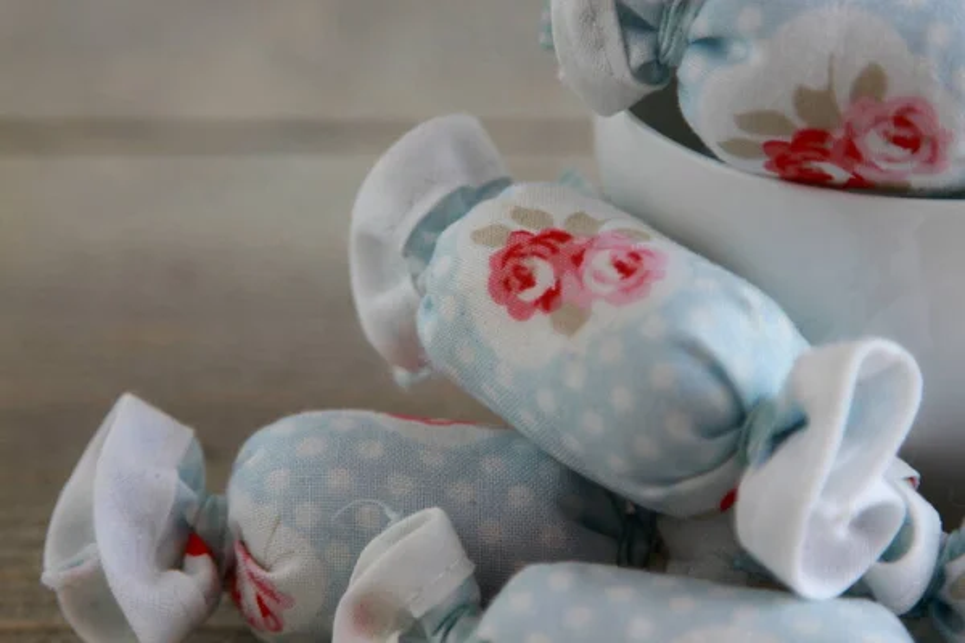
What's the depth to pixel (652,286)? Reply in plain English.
In camera coordinates, pixel (652,286) has a depth of 27.8 centimetres.
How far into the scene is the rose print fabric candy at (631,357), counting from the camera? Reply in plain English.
The rose print fabric candy at (631,357) is at a depth of 27.2 centimetres.
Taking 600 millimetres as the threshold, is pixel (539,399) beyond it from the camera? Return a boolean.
false
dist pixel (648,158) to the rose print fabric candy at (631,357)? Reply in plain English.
Measured point to point, pixel (648,158) and the rose print fabric candy at (631,357) are 5.4 centimetres apart.
